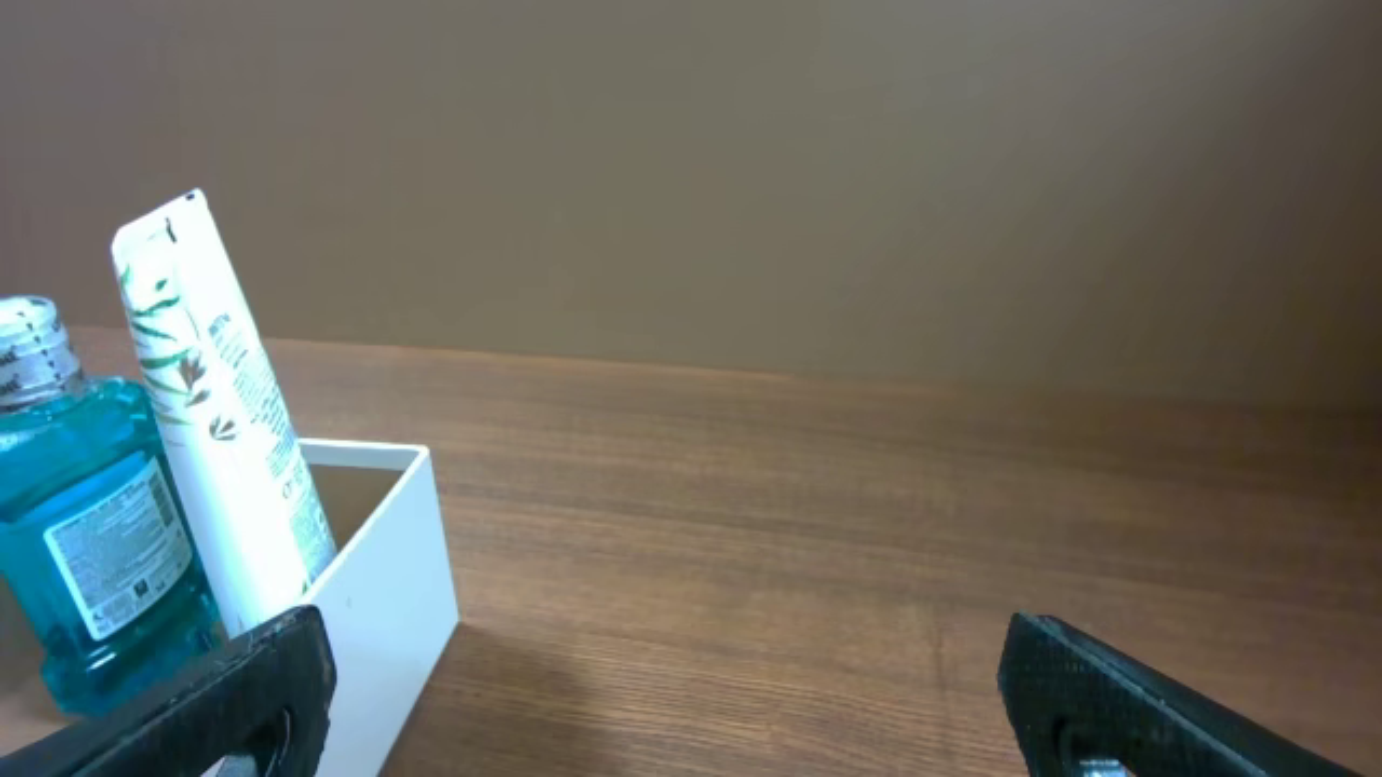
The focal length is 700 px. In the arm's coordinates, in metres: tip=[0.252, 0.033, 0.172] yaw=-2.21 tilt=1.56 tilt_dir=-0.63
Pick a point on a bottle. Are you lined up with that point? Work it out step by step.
Bottle: pixel (98, 553)
Where the gripper would land if lowered straight down: below the picture
Gap right in the picture ≈ -0.232 m
Gap up in the picture ≈ 0.145 m
Picture right, in the arm's axes = (cos(yaw), sin(yaw)) = (cos(-2.21), sin(-2.21)) = (-0.597, -0.803)
Picture up, in the arm's axes = (-sin(yaw), cos(yaw)) = (0.803, -0.597)
Move = gap right × picture right + gap up × picture up = -0.232 × (-0.597, -0.803) + 0.145 × (0.803, -0.597) = (0.255, 0.100) m
Goal = tip + move = (0.252, 0.033) + (0.255, 0.100) = (0.507, 0.133) m
Distance to move = √(0.255² + 0.100²) = 0.274 m
Lined up (within 0.02 m)? 0.274 ≥ 0.02, so no
